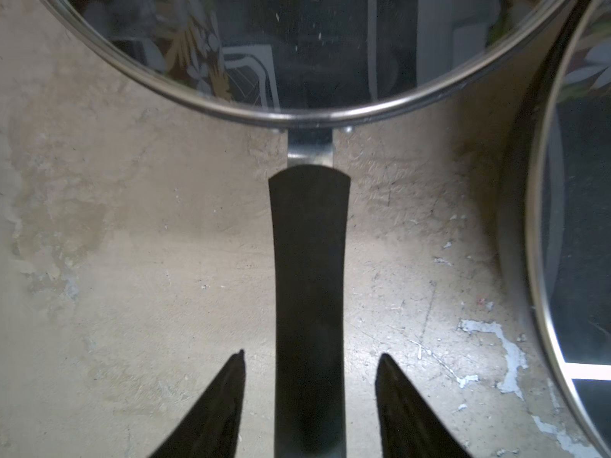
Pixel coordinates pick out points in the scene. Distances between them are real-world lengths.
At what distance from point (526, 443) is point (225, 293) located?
0.257 m

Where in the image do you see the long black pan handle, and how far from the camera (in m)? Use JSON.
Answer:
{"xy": [310, 256], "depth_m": 0.106}

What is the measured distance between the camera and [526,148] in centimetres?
10.8

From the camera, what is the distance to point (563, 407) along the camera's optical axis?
0.635ft

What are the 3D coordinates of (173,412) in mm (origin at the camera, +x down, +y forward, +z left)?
(137, 212, 104)

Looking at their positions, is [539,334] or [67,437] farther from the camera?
[67,437]

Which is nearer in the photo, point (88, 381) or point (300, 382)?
point (300, 382)

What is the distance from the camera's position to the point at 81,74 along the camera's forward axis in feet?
0.681

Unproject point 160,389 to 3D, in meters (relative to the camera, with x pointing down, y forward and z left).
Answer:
(0.119, 0.212, 0.115)

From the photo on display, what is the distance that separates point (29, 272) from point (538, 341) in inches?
13.44

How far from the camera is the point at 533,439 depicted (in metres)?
0.196

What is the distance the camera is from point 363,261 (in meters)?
0.198

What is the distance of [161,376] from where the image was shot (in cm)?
21.1

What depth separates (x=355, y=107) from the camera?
4.28 inches

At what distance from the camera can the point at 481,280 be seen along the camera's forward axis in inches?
7.63

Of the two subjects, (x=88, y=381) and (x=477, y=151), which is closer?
(x=477, y=151)

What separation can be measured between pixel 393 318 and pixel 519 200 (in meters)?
0.120

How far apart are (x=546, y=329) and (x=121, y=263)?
268 millimetres
